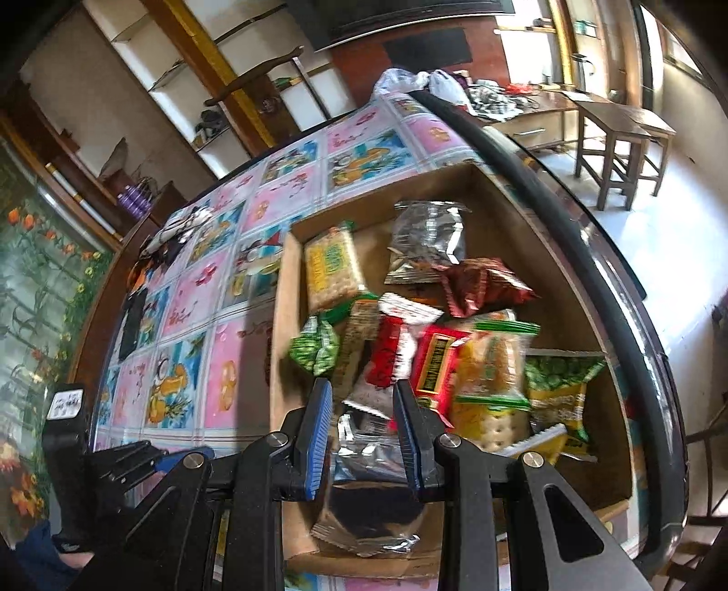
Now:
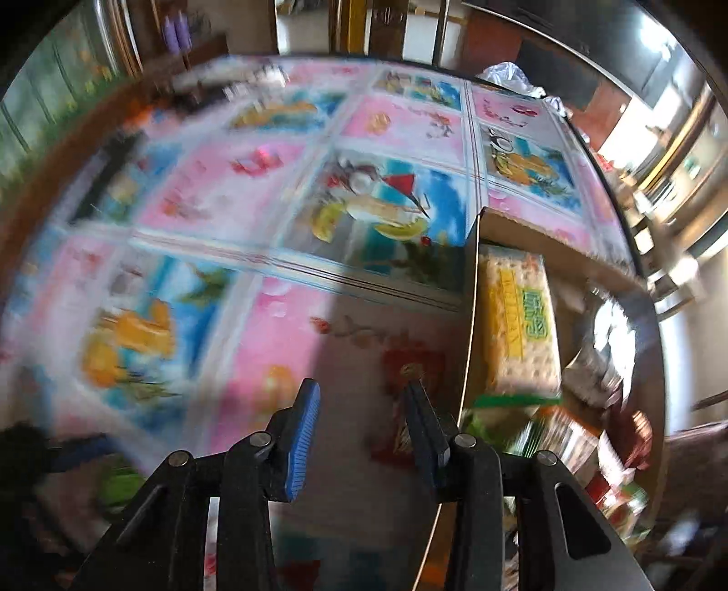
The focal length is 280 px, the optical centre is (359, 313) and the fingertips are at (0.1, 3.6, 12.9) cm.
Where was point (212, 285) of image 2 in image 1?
[197, 343]
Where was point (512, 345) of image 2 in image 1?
[319, 284]
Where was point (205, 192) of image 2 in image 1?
[186, 303]
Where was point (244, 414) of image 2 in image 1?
[215, 392]
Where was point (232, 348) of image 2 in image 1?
[208, 366]
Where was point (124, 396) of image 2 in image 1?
[169, 418]
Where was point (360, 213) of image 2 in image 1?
[253, 271]
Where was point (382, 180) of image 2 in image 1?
[263, 245]
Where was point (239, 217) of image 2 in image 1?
[202, 306]
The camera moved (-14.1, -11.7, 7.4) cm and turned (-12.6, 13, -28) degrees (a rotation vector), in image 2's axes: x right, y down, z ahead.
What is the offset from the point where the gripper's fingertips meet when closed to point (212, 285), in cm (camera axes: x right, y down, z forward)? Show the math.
In image 1: (197, 343)
Lens distortion: too large to triangulate
Estimated depth ≈ 16.9 cm
Right of the camera ≈ -9.9 cm
Down from the camera ≈ -1.9 cm
From the fingertips = (right, down, depth) - fingertips = (-9.9, -1.9, 16.9) - (0.1, 3.6, 12.9) = (-10.0, -5.5, 4.0) cm
Between the fingers? no
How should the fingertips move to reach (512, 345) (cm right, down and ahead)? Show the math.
In image 1: (319, 284)
Lens distortion: too large to triangulate
Estimated depth ≈ 13.9 cm
Right of the camera ≈ 8.6 cm
Down from the camera ≈ 1.8 cm
From the fingertips = (right, down, depth) - fingertips = (8.6, 1.8, 13.9) - (0.1, 3.6, 12.9) = (8.5, -1.8, 1.0) cm
Between the fingers? no
